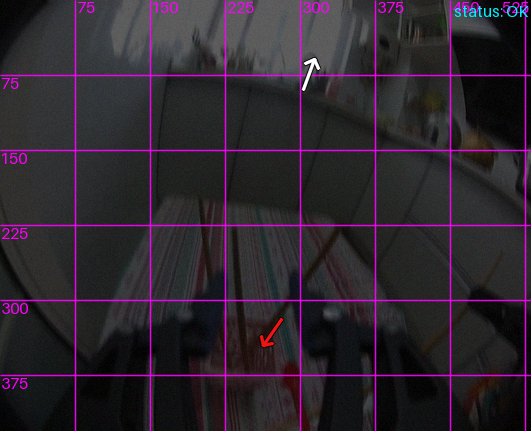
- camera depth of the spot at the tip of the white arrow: 977 mm
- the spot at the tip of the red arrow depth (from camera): 235 mm
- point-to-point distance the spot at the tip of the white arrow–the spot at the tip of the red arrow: 1492 mm
